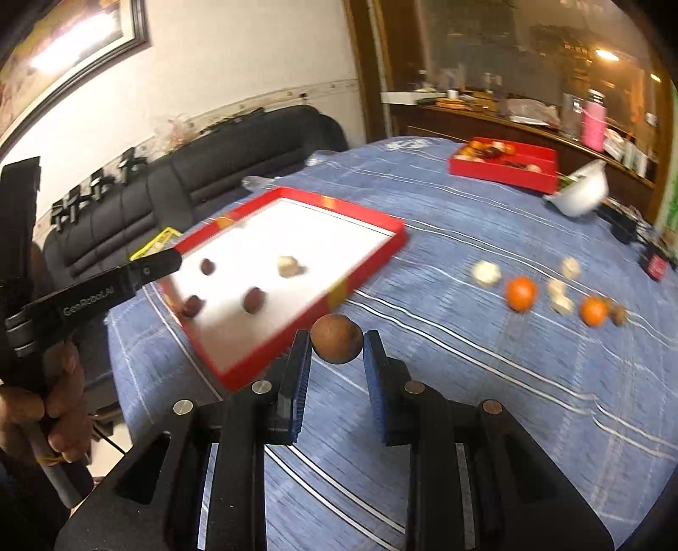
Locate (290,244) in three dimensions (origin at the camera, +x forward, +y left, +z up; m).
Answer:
(0.338, 0.058, 0.042)

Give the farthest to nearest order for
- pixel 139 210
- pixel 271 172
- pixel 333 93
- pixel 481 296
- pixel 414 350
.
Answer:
pixel 333 93, pixel 271 172, pixel 139 210, pixel 481 296, pixel 414 350

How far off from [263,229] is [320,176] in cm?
20.7

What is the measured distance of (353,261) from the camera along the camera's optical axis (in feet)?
0.965

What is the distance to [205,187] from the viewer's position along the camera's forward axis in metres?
1.058

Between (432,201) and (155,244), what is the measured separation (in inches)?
40.24

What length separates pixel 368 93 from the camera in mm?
1193

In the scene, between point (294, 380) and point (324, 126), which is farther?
point (324, 126)

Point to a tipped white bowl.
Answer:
(582, 193)

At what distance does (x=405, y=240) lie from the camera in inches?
12.08

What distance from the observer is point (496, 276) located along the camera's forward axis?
226mm

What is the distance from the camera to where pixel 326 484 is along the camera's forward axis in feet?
0.429

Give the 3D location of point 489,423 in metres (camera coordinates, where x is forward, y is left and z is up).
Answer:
(0.055, -0.043, -0.041)

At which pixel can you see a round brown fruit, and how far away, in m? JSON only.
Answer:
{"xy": [337, 345], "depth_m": 0.108}

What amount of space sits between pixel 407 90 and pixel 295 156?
67.2 cm

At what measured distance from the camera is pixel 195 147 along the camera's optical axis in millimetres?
1012

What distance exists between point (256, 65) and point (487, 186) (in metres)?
1.392

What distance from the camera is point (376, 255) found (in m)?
0.268

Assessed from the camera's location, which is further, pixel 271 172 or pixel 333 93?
pixel 333 93
